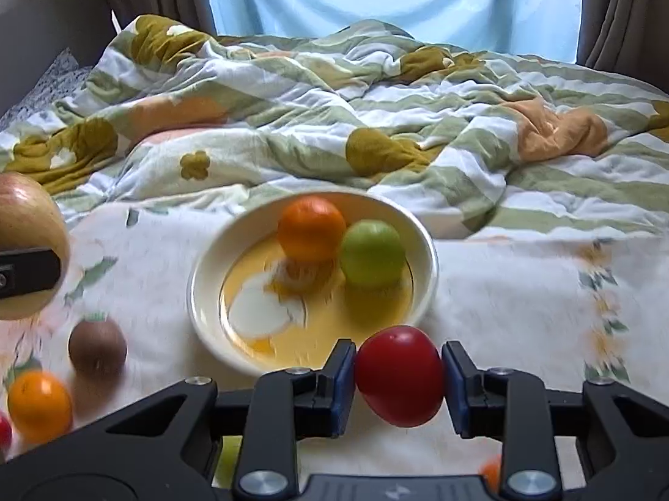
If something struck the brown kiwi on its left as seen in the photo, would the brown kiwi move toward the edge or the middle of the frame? The middle
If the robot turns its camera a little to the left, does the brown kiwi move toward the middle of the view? Yes
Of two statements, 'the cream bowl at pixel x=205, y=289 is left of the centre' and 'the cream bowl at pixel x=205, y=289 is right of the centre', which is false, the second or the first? The second
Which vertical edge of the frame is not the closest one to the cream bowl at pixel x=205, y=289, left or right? Right
